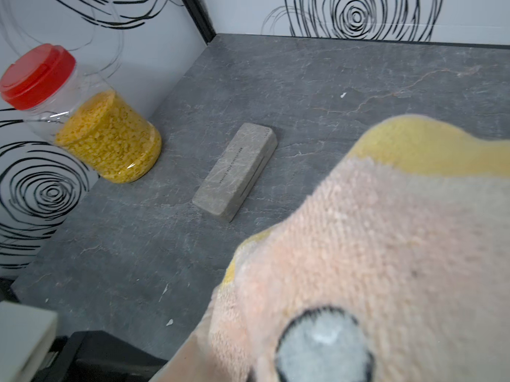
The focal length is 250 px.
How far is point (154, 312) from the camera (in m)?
0.361
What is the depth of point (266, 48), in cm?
57.3
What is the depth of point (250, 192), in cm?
40.5
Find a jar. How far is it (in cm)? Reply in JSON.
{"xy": [81, 117], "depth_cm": 39.6}
